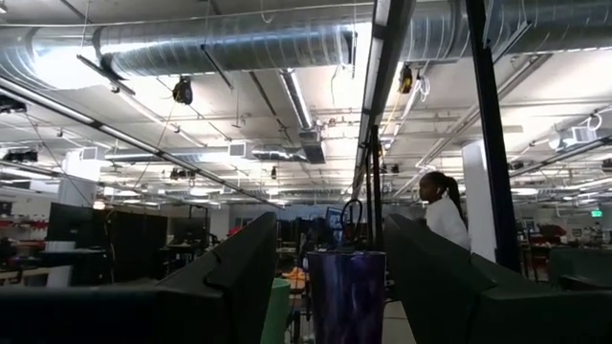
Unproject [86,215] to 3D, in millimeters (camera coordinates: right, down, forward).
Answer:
(-3169, 585, 4387)

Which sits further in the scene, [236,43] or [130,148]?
[130,148]

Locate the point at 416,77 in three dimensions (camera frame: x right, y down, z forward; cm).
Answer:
(124.2, -111.0, 354.0)

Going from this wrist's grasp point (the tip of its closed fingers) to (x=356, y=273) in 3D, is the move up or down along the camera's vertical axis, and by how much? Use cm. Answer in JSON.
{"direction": "down", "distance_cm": 8.1}

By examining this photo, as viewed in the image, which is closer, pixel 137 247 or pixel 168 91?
pixel 168 91

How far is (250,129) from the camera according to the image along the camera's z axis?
5231mm

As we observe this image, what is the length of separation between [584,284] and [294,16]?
259.9cm

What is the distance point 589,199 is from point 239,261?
7.22 metres

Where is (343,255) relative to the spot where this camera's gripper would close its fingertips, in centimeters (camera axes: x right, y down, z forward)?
(2.6, 6.3, 20.5)

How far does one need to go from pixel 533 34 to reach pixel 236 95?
10.870ft

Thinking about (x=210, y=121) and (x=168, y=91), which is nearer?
(x=168, y=91)

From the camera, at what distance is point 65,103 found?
14.005 ft

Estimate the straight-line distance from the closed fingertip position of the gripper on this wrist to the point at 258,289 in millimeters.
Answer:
40

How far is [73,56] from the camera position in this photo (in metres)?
2.95

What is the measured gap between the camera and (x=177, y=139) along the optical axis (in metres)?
5.50

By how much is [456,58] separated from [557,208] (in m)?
4.40

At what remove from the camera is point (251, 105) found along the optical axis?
4.50 meters

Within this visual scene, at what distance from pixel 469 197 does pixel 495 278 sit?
5230mm

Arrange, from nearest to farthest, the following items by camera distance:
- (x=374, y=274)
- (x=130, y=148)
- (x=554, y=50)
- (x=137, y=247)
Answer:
(x=374, y=274)
(x=554, y=50)
(x=137, y=247)
(x=130, y=148)

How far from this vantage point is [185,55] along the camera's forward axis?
9.364 feet

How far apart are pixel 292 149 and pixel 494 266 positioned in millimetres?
5649

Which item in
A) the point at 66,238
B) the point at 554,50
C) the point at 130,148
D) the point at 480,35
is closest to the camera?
the point at 480,35

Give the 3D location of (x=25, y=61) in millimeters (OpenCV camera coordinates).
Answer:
(-2778, -1111, 3015)

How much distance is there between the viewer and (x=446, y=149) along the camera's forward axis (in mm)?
5279

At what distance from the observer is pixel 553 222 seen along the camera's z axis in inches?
209.27

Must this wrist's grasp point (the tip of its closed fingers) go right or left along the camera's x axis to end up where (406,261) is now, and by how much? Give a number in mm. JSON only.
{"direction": "right", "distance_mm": 18}

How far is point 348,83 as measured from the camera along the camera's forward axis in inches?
148.34
